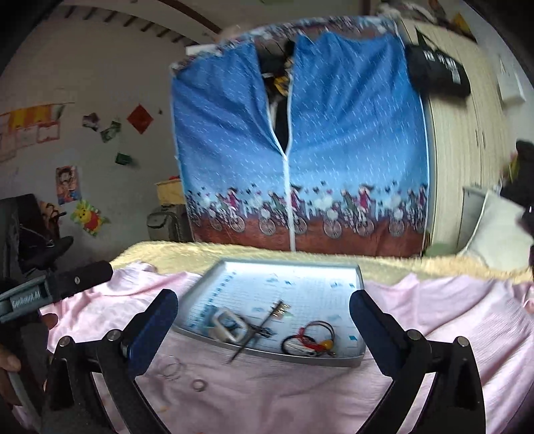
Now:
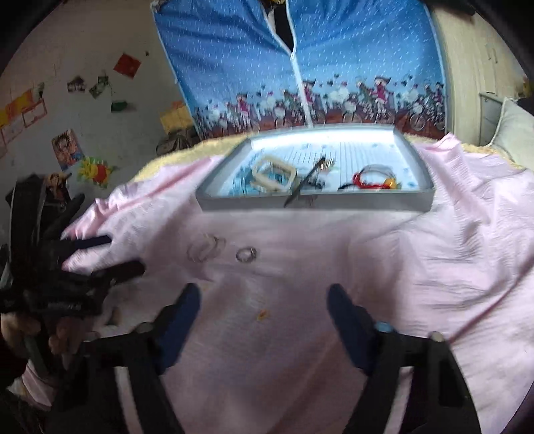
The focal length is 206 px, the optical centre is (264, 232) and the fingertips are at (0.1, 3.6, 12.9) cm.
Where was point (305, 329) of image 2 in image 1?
out of view
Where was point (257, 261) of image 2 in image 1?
[205, 392]
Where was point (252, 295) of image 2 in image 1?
[197, 419]
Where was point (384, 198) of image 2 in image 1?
[315, 360]
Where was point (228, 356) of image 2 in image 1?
out of view
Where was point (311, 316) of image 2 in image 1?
out of view
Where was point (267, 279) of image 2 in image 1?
[209, 409]
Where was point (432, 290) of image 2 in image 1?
out of view
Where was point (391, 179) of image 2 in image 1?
[328, 340]
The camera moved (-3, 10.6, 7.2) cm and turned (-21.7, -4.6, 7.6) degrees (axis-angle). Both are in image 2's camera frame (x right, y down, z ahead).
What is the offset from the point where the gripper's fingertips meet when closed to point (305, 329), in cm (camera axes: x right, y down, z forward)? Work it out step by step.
Match in image 1: out of view, so can't triangulate
Depth by eye ≈ 13.4 cm
Right of the camera ≈ 3.0 cm
Down from the camera ≈ 6.9 cm
Offset = (right, down, depth) - fingertips = (3.0, 6.9, 13.4) - (0.1, 3.6, 12.9) = (2.9, 3.3, 0.5) cm
Between the fingers? no
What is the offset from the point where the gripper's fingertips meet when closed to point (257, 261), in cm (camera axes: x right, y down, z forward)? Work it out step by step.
Match in image 1: (205, 392)
Lens distortion: too large to triangulate
Depth by eye ≈ 21.5 cm
Right of the camera = (x - centre x) * depth / focal length = (257 - 264) * 21.5 / 206 = -0.7 cm
Down from the camera = (y - centre y) * depth / focal length = (261 - 232) * 21.5 / 206 = 3.0 cm
Offset = (right, down, depth) - fingertips = (-0.7, 3.0, 21.5) - (0.1, 3.6, 12.9) = (-0.8, -0.6, 8.6) cm
Between the fingers? no
